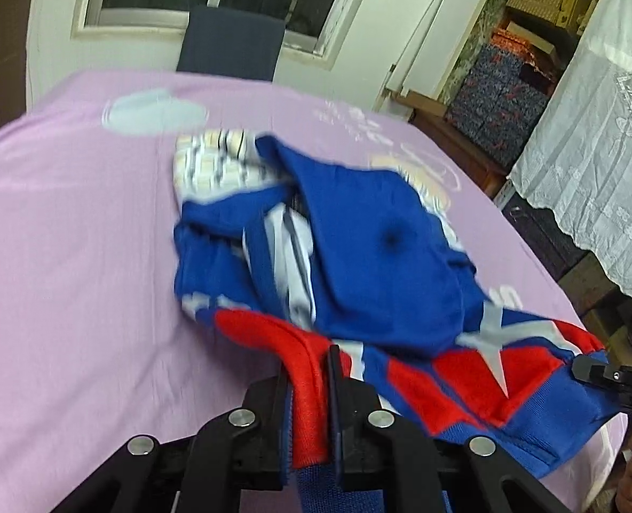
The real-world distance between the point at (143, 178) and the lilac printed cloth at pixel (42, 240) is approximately 4.9 inches.
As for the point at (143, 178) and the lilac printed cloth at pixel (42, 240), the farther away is the point at (143, 178).
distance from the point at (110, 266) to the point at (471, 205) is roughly 22.4 inches
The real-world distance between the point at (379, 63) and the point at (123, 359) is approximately 60.9 inches.
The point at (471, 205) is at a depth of 21.9 inches.
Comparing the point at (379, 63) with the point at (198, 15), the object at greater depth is the point at (379, 63).
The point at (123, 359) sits 6.5 inches from the camera.
